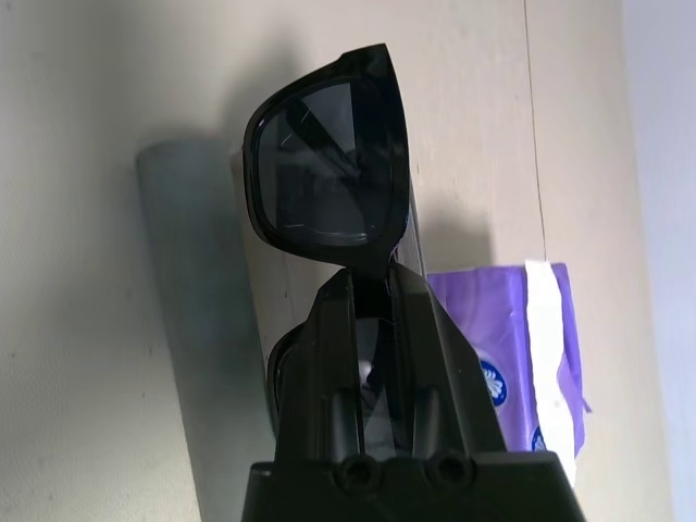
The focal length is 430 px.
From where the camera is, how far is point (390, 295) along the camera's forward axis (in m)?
0.120

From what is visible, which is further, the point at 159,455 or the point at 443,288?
the point at 443,288

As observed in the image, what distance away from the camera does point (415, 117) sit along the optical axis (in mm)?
264

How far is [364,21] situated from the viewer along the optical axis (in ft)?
0.771

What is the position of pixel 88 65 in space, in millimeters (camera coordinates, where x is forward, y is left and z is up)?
(136, 81, 63)

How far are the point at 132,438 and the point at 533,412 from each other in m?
0.183

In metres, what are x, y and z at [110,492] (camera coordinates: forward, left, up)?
(0.133, 0.073, -0.073)

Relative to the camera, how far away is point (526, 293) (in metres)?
0.220

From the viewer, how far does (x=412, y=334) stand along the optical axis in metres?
0.101

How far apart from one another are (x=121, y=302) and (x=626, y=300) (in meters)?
0.648

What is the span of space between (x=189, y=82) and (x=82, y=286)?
0.084m

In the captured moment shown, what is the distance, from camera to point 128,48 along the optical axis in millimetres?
145

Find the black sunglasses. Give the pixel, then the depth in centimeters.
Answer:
[325,163], 13.3 centimeters

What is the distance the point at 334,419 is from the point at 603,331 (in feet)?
1.740

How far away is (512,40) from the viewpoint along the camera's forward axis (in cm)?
37.1

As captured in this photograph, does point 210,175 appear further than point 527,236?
No

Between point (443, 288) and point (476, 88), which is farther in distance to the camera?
point (476, 88)

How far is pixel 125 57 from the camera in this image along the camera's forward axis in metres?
0.145
